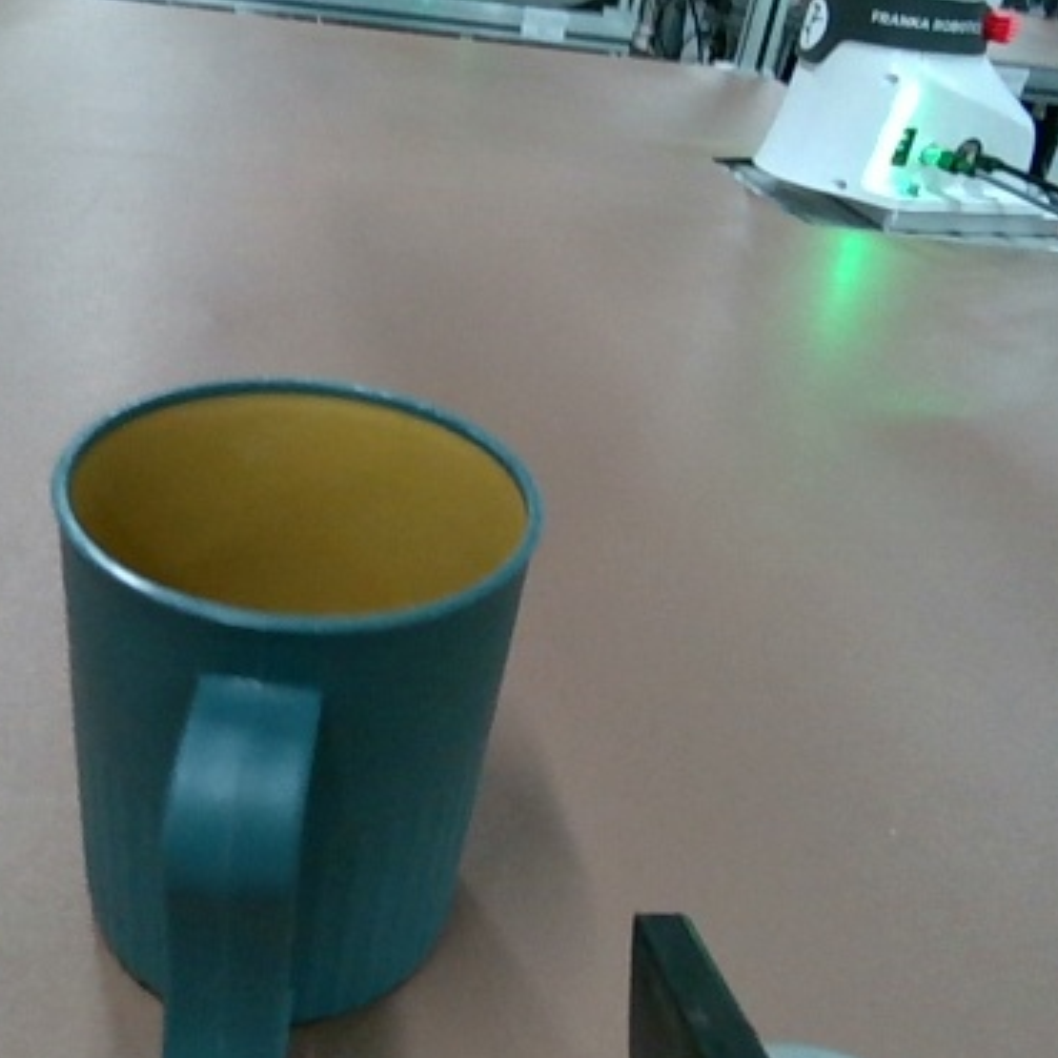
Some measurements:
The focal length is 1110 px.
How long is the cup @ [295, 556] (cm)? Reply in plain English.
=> Best guess, 12.0cm.
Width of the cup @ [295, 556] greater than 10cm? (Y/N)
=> N
